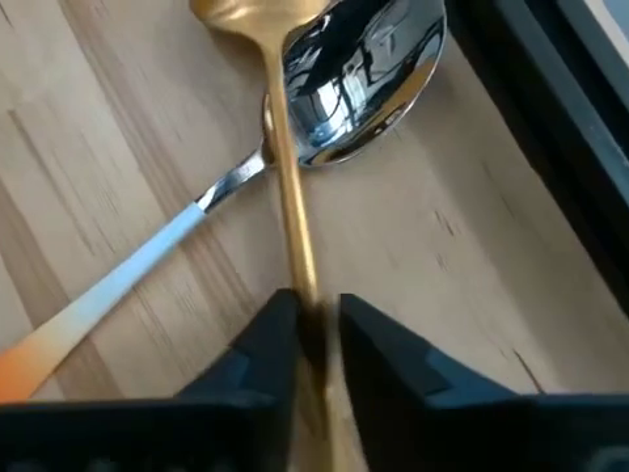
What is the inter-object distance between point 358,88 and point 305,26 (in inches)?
0.77

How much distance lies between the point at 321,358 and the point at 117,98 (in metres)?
0.084

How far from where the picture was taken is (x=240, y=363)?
6.6 centimetres

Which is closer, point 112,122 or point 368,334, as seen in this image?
point 368,334

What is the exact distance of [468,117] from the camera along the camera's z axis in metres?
0.115

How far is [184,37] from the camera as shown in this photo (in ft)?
0.361

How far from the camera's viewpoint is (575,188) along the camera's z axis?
0.111m

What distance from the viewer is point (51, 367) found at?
3.93 inches

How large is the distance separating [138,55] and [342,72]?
2.15 inches

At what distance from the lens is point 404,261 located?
0.110m

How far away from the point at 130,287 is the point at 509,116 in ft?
0.352

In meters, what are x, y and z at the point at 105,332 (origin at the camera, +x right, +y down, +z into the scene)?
(-0.052, 0.024, 0.102)

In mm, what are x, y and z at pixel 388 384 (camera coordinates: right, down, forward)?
(12, 24, 70)

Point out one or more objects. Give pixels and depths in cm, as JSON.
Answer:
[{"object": "gold spoon", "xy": [287, 171], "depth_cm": 10.1}, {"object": "red-handled spoon", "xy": [190, 211], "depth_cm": 10.5}]

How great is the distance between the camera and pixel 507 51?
0.108m

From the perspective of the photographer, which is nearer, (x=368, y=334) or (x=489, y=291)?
(x=368, y=334)

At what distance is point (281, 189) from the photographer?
0.335 ft

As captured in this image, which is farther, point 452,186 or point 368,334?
point 452,186
